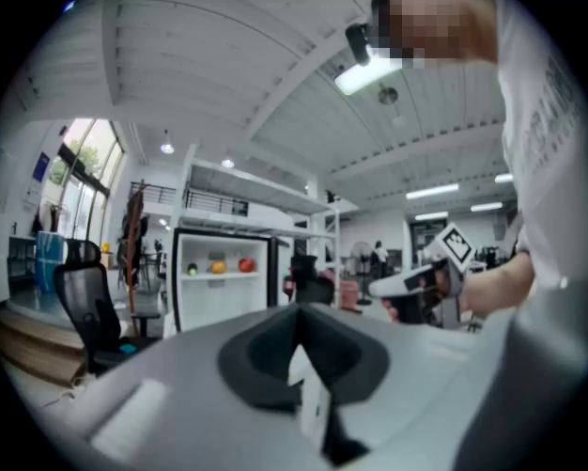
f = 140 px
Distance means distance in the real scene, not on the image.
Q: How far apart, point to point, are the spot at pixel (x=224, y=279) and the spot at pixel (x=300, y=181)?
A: About 3.50 m.
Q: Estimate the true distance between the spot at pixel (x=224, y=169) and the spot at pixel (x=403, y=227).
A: About 5.15 m.
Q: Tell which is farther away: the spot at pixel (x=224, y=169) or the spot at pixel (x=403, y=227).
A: The spot at pixel (x=403, y=227).
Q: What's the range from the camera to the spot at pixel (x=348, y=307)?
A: About 2.03 m.
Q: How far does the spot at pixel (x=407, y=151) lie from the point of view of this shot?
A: About 1.70 m.
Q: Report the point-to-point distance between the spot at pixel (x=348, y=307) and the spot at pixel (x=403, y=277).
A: About 2.27 m.
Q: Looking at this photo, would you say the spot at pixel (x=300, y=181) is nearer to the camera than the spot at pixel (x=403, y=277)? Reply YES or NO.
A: NO.
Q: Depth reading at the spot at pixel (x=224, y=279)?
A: About 0.70 m.
